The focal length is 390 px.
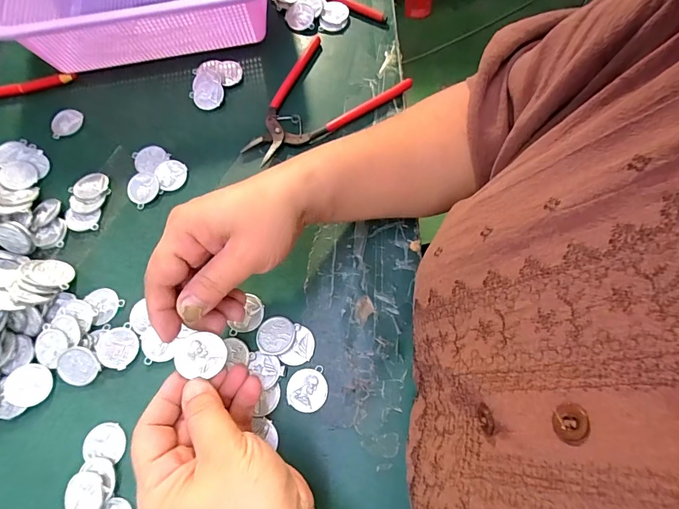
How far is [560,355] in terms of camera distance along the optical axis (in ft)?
0.539

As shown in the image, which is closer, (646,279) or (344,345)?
(646,279)

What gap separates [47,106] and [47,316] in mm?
219

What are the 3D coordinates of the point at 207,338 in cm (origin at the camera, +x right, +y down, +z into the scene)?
(-8.1, 5.2, 24.1)

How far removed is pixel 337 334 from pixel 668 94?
0.759ft

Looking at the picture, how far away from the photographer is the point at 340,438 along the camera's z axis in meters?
0.274

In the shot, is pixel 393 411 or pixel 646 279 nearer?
pixel 646 279

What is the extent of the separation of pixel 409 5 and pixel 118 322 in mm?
1564

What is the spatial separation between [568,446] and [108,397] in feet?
0.977

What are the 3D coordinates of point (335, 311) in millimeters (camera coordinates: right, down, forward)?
(-3, 44, 306)

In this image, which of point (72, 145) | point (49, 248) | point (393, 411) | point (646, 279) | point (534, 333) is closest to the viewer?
point (646, 279)

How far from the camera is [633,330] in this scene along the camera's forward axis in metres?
0.148

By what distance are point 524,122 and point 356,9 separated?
0.916 ft

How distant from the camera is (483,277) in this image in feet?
0.658

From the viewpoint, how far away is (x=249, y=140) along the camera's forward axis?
0.366 meters

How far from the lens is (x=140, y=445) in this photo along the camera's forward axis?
0.208m

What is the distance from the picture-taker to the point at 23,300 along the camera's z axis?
0.295 metres

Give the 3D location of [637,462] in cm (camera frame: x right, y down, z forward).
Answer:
(10.1, 7.0, 13.3)

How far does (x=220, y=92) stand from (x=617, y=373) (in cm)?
37.9

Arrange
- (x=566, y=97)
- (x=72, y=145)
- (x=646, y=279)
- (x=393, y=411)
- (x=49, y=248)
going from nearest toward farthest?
(x=646, y=279)
(x=566, y=97)
(x=393, y=411)
(x=49, y=248)
(x=72, y=145)

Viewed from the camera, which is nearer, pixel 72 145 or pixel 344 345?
pixel 344 345

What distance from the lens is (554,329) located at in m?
0.169

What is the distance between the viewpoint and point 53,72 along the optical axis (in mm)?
394
